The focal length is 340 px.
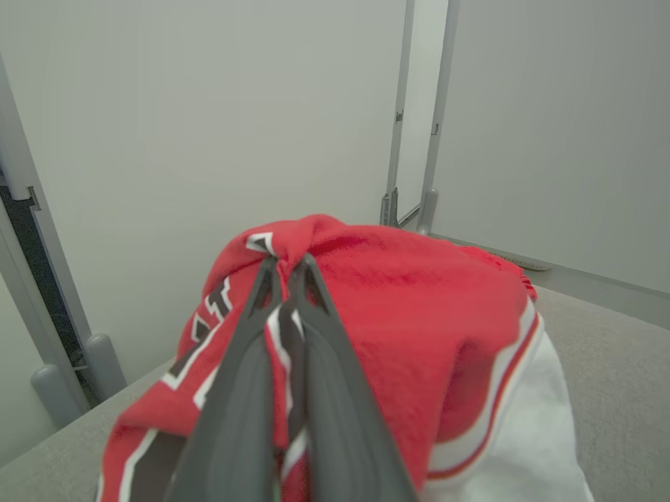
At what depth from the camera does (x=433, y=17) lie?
1027mm

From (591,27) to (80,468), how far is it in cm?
130.7

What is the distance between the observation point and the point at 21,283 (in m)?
0.416

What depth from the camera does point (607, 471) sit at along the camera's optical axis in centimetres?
26.2

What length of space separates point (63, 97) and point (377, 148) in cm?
81.8

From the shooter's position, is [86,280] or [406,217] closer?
[86,280]

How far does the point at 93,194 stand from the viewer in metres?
0.462

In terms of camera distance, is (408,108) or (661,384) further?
(408,108)

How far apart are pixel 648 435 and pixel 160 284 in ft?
2.174

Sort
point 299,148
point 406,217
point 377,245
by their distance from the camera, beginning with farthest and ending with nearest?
point 406,217 > point 299,148 > point 377,245

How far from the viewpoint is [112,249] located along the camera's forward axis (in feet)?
1.680

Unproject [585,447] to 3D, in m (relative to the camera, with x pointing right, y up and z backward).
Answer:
(0.191, -0.150, -0.277)

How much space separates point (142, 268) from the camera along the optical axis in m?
0.563

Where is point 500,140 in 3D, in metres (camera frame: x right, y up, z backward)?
(0.521, 0.351, -1.122)

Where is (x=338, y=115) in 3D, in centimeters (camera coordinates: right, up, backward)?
(0.9, 33.9, -84.7)

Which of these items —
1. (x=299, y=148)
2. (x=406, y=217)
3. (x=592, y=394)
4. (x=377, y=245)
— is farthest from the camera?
(x=406, y=217)

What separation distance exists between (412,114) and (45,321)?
1.093 metres

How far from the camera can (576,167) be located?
104.7 centimetres

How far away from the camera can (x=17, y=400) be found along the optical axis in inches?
17.69

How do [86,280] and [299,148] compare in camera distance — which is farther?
[299,148]

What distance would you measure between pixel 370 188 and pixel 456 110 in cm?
40.2

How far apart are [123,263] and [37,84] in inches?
11.17

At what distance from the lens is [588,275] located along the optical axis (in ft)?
3.752
